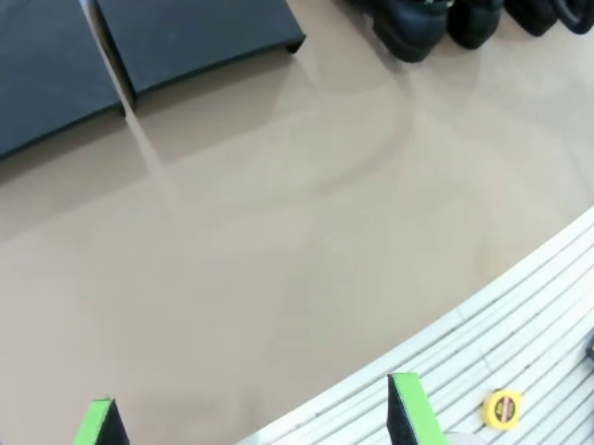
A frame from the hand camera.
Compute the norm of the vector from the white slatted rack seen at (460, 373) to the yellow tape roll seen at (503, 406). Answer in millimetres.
86
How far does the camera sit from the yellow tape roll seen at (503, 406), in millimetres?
644
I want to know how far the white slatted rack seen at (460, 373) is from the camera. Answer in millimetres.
672
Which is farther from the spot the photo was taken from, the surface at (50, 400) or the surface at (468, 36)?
surface at (468, 36)
